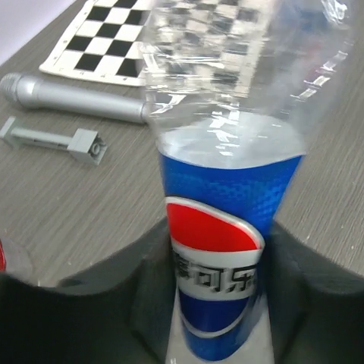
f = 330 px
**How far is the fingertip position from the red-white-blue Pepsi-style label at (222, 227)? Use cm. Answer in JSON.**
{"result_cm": 5.4}

